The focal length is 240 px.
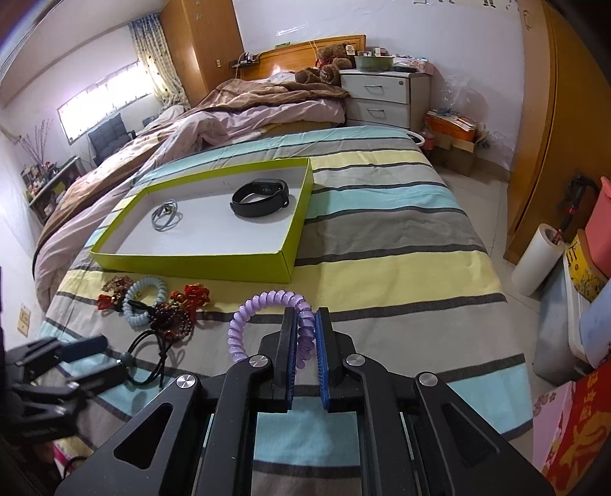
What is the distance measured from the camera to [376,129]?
369 mm

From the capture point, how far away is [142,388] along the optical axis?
0.128 m

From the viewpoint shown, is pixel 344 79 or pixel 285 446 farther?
pixel 344 79

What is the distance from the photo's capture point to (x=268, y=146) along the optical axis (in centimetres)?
38.2

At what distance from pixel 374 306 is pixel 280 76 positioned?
6.487 ft

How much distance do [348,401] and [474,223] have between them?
1.120m

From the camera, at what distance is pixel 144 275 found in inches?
8.39

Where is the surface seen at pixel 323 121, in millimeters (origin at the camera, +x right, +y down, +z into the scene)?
(104, -708, 1091)

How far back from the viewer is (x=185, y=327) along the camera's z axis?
0.160 metres

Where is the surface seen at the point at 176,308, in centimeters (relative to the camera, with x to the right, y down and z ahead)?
(-10.2, 4.2, 16.6)

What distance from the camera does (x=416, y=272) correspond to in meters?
0.163

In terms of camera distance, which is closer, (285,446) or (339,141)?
(285,446)

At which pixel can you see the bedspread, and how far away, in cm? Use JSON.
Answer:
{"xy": [381, 237], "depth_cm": 19.2}

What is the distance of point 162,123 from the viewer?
192.0 centimetres

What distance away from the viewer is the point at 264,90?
3.616 feet

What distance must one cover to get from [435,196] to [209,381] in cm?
25.0

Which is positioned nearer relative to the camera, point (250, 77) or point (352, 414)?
point (352, 414)

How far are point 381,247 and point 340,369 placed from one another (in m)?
0.130
